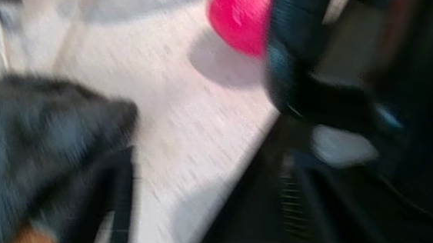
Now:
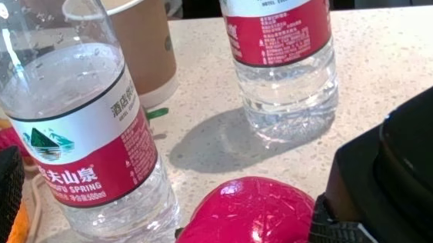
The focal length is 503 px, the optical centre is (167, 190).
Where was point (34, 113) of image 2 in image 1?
out of view
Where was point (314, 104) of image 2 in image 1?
out of view
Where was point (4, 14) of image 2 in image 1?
out of view
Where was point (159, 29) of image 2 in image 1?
out of view
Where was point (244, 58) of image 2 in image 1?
out of view
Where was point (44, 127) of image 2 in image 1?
out of view
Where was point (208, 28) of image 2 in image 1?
out of view
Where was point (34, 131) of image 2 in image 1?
out of view
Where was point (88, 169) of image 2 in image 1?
out of view
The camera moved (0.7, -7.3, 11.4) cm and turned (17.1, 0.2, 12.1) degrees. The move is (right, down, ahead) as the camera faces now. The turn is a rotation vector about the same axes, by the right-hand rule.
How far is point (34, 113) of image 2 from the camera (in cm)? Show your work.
In image 1: out of view, so can't triangulate
Depth: about 22.0 cm
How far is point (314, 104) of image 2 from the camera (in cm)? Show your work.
In image 1: out of view, so can't triangulate
Depth: about 32.9 cm
